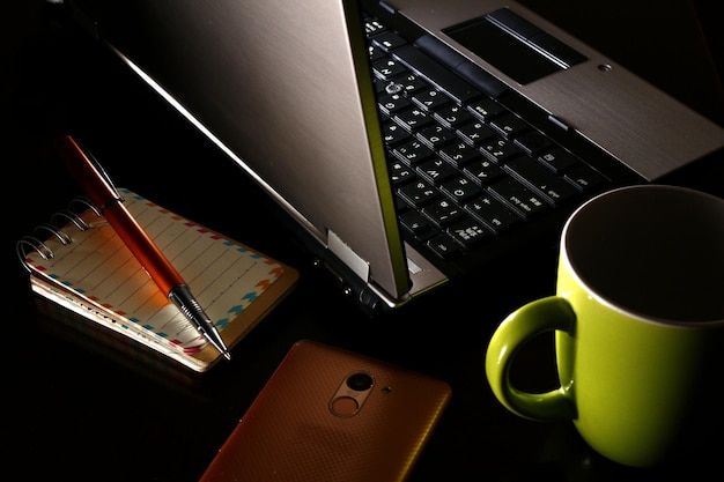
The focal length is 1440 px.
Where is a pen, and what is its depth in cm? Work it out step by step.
Position in the image: (137, 237)
Opposite edges: (60, 138), (229, 357)
Apparent size = √((229 - 60)² + (357 - 138)²) = 277 px
Real size ≈ 13.9 cm
Depth = focal length × real size / apparent size = 1440 × 13.9 / 277 = 72.3 cm
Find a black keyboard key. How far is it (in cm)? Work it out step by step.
Position in the image: (437, 74)
Opposite edges: (397, 49), (475, 97)
Apparent size = √((475 - 397)² + (97 - 49)²) = 92 px
Real size ≈ 5.2 cm
Depth = focal length × real size / apparent size = 1440 × 5.2 / 92 = 81.4 cm
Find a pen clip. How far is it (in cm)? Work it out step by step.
Position in the image: (103, 176)
Opposite edges: (78, 141), (116, 201)
Apparent size = √((116 - 78)² + (201 - 141)²) = 71 px
Real size ≈ 3.7 cm
Depth = focal length × real size / apparent size = 1440 × 3.7 / 71 = 75.0 cm
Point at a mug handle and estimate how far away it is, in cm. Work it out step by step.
Position in the image: (511, 346)
Opposite edges: (529, 419), (531, 302)
Apparent size = √((531 - 529)² + (419 - 302)²) = 117 px
Real size ≈ 4.9 cm
Depth = focal length × real size / apparent size = 1440 × 4.9 / 117 = 60.3 cm
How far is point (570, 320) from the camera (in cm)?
60.1
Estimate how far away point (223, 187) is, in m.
0.774
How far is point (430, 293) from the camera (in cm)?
67.8
